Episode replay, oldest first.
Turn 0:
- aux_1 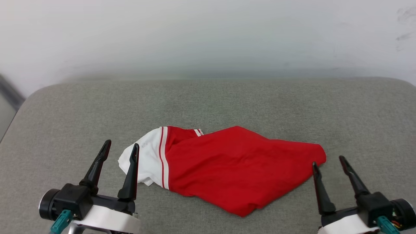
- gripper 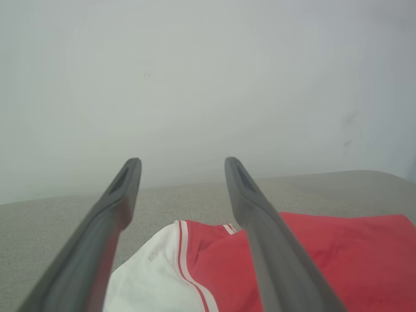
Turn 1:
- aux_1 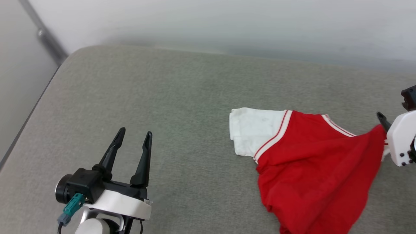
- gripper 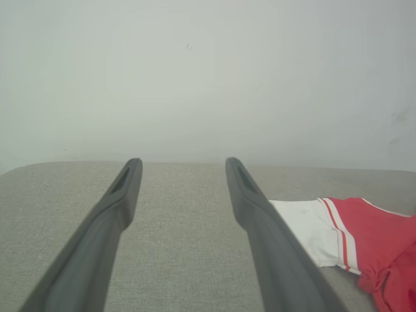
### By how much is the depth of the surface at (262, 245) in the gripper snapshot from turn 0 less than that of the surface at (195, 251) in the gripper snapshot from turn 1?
19.9 centimetres.

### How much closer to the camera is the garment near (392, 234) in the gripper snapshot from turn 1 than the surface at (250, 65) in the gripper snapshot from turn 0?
34.6 centimetres.

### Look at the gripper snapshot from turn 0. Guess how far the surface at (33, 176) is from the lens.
57.9 centimetres.

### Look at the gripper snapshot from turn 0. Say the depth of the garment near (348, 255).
27.7 centimetres.

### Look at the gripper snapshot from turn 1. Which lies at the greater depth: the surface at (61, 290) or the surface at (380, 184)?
The surface at (380, 184).

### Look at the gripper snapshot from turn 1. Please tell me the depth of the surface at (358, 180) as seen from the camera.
49.5 centimetres.

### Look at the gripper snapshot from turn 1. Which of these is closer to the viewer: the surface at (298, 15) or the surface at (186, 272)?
The surface at (186, 272).

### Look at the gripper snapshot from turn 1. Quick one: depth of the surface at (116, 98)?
57.8 centimetres.

